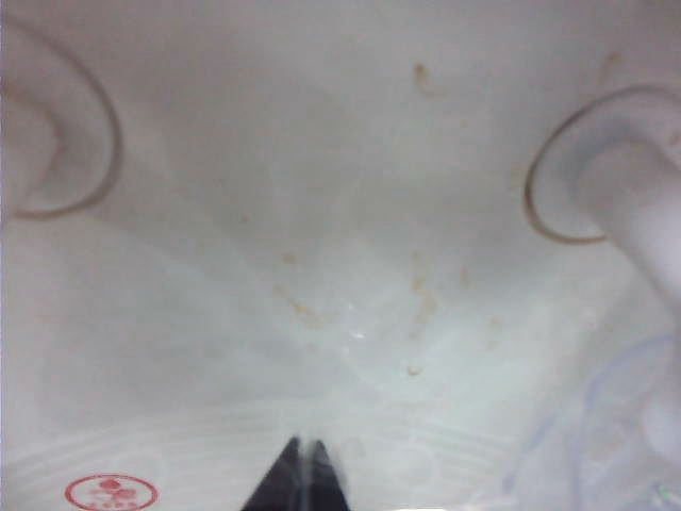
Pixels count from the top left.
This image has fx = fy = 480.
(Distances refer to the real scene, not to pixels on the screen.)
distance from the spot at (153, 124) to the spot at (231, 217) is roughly 0.020 m
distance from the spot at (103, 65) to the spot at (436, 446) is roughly 0.135 m
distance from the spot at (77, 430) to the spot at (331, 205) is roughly 0.089 m
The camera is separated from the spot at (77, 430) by 0.120 m.
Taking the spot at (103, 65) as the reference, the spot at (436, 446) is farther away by 0.084 m.
